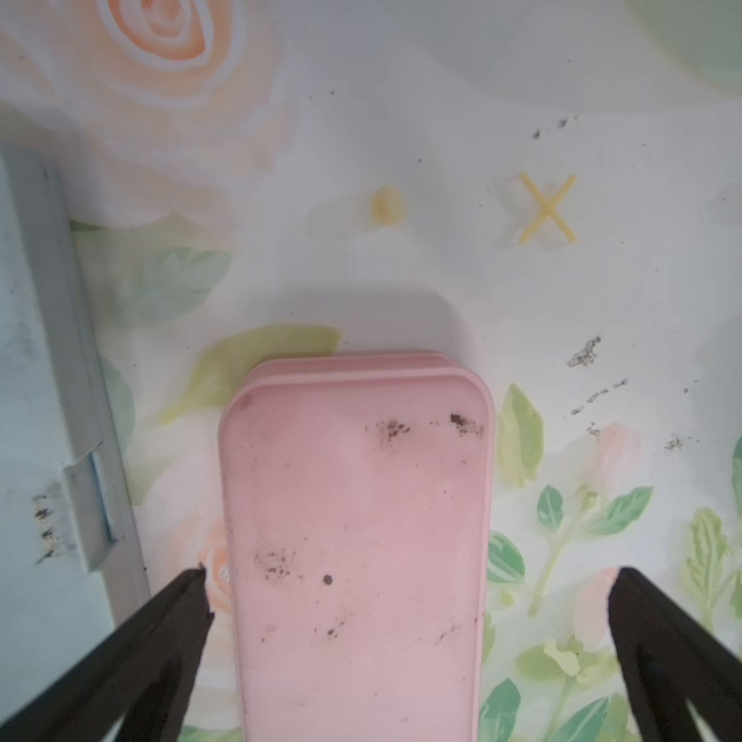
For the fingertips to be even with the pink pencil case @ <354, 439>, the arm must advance 4.0 centimeters.
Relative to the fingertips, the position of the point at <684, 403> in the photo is higher.
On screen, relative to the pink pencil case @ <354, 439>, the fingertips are lower.
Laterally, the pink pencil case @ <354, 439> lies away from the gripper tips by 1.8 centimeters to the left.
